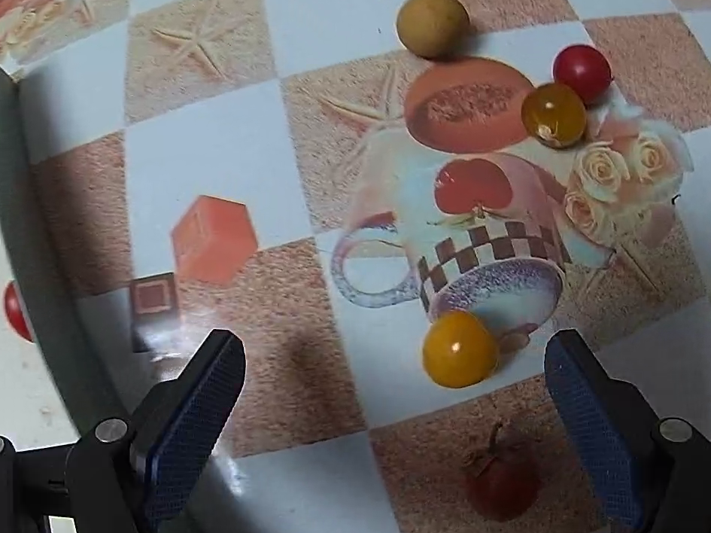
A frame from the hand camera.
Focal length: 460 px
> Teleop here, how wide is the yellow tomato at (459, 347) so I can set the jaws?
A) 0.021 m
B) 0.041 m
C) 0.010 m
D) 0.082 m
A
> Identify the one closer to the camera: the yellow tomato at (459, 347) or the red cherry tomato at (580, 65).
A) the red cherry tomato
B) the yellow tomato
B
